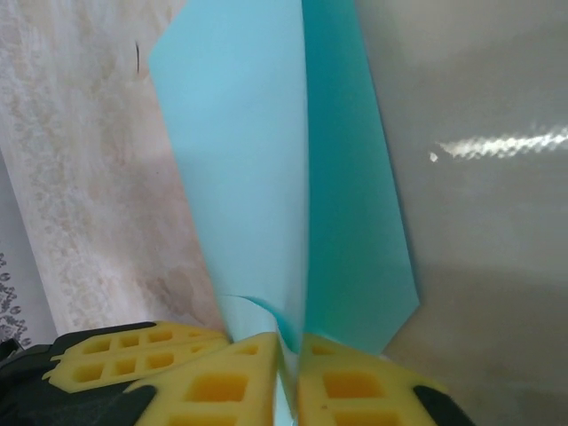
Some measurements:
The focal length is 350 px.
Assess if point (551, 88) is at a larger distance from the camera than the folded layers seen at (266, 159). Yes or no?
no
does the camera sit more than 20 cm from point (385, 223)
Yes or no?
no
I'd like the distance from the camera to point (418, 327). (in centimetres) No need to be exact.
roughly 8 cm
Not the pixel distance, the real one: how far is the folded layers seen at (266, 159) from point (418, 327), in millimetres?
roughly 62 mm
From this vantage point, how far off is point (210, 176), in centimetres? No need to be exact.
roughly 13 cm
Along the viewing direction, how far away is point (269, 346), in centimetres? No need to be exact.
roughly 8 cm
